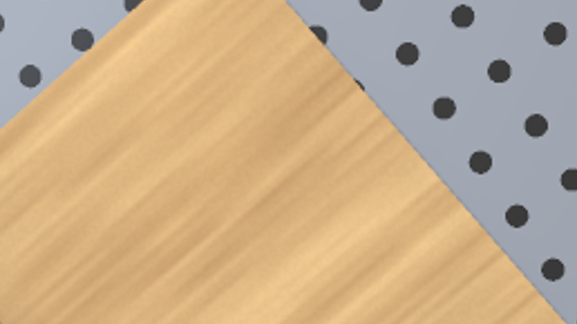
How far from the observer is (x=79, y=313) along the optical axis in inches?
6.08

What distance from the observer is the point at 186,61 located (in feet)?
0.488

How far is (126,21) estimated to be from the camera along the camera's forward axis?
148 millimetres

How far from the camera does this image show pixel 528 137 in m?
0.149

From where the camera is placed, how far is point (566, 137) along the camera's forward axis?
0.149 m

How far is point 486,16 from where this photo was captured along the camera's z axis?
0.147m

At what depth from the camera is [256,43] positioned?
14.8 cm

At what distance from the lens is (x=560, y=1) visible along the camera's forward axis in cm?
14.6

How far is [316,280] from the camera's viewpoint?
152mm
